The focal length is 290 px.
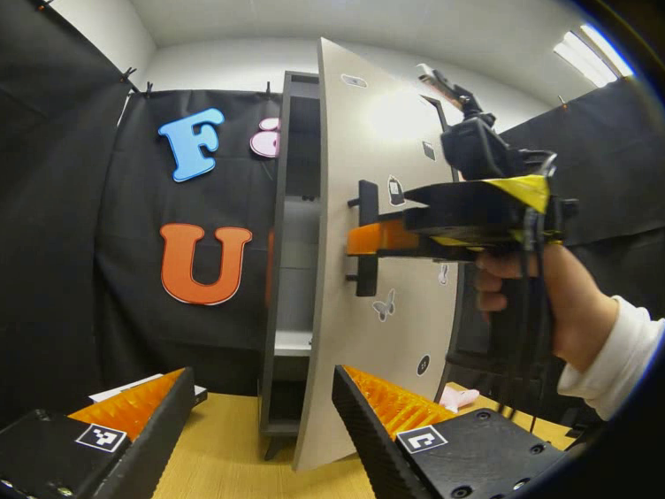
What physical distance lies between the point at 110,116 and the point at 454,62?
2191 mm

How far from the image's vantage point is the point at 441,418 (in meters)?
0.09

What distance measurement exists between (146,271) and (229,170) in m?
0.50

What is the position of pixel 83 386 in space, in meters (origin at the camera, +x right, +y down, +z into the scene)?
(-0.757, 0.521, 0.532)

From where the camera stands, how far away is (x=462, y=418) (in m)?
0.08

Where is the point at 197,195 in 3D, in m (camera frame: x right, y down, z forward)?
(-0.452, -0.210, 0.865)

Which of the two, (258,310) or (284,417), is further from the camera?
(258,310)

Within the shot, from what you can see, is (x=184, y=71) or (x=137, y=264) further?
(x=184, y=71)

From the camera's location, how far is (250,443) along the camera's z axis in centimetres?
49.7

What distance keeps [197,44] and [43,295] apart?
6.440 feet

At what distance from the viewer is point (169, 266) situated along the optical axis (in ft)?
2.53

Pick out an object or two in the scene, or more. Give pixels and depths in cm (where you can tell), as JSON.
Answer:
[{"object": "white sleeve", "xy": [620, 359]}, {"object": "dark grey cabinet", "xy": [289, 280], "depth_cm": 70.6}, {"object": "light wooden tabletop", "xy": [275, 475]}]

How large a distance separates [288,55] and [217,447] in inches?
83.90

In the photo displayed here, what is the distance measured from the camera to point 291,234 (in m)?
0.72

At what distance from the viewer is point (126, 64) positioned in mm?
962

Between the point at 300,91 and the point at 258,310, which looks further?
the point at 258,310

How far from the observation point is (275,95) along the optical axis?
3.649 feet

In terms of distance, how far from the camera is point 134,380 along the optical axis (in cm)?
68.1
